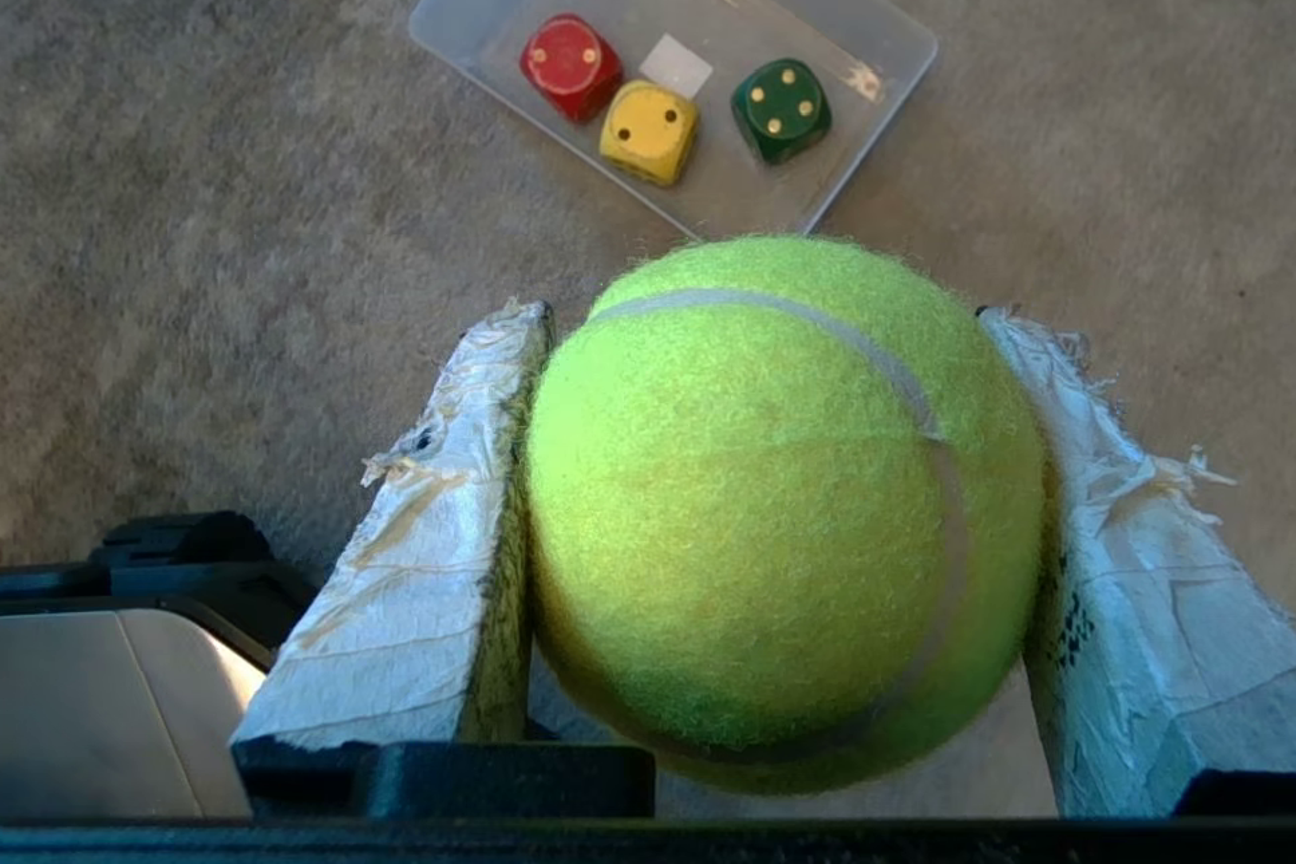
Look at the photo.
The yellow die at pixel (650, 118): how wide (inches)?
2.1 inches
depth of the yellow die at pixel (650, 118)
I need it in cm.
52.3 centimetres
